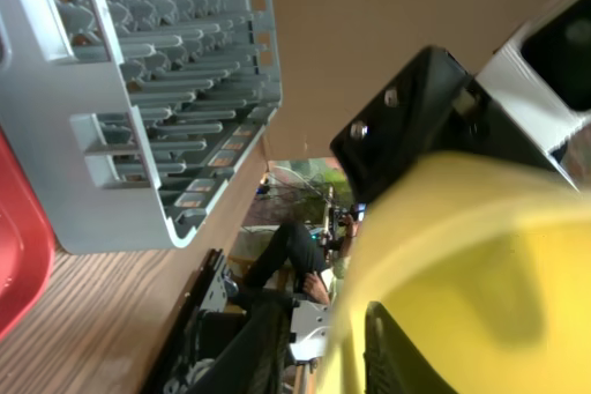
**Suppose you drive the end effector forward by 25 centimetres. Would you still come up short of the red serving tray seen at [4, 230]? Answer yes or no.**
no

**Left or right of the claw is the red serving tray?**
left

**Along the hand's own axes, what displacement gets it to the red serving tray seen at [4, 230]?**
22.9 centimetres to the left; 7.1 centimetres down; 15.2 centimetres forward

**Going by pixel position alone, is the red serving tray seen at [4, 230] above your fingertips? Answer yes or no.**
yes

